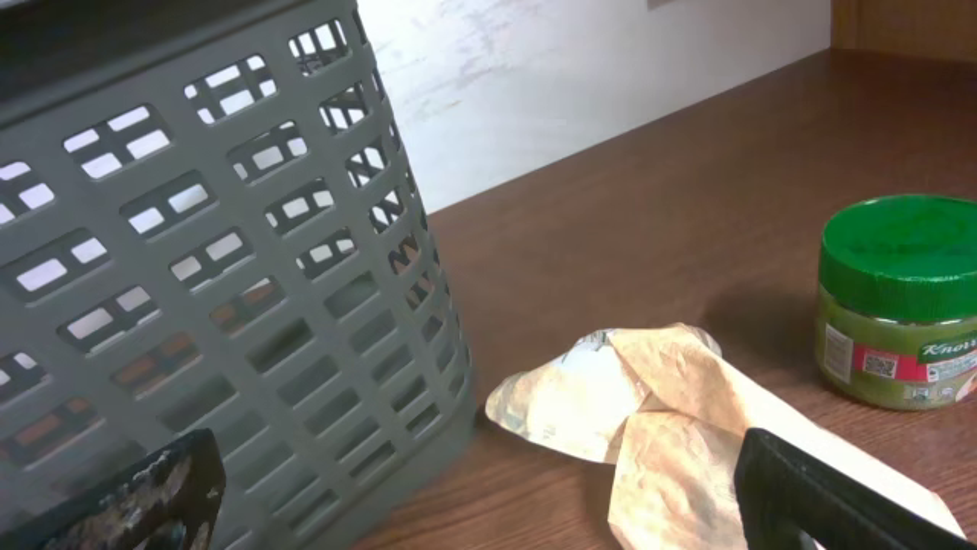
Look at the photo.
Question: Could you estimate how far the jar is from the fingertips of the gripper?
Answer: I'd put it at 8.1 inches.

